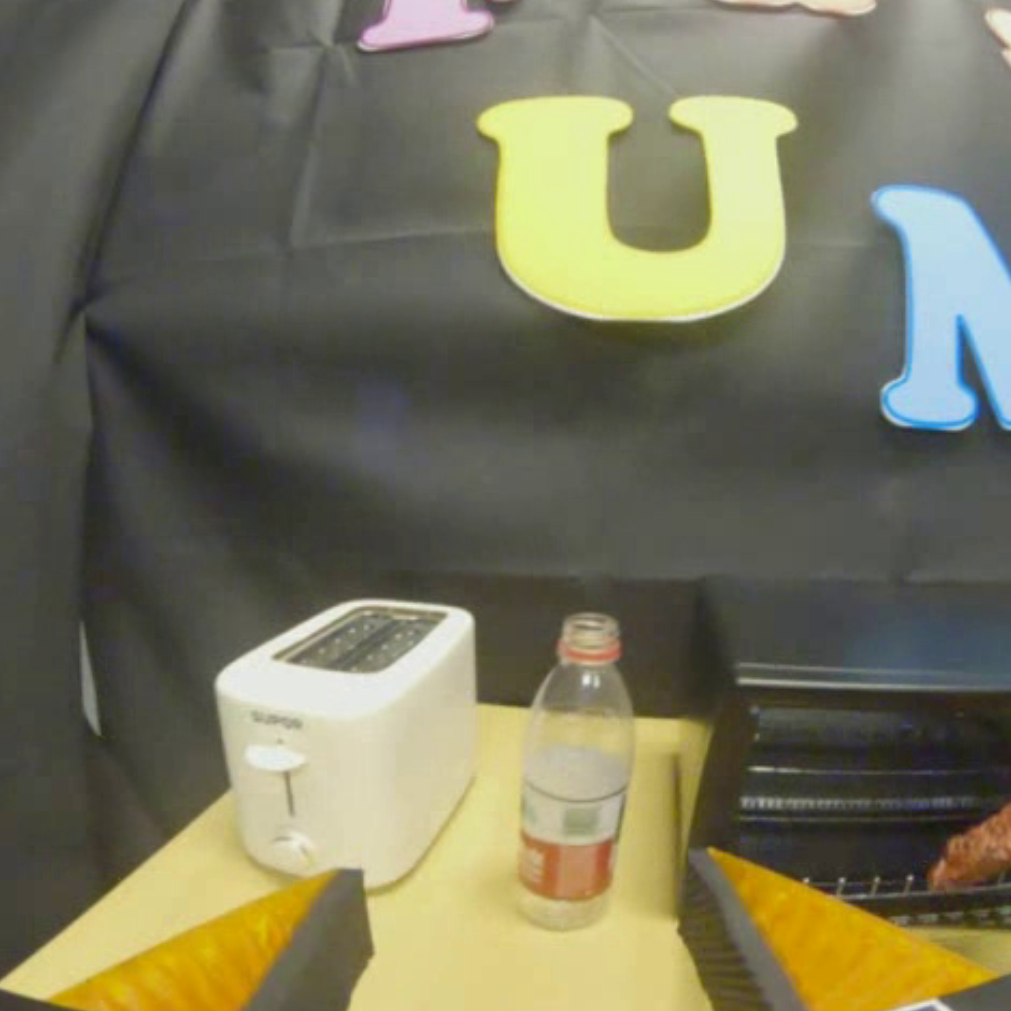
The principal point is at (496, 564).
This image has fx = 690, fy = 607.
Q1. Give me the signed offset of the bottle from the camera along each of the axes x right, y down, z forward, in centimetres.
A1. (4.2, 13.1, 36.8)

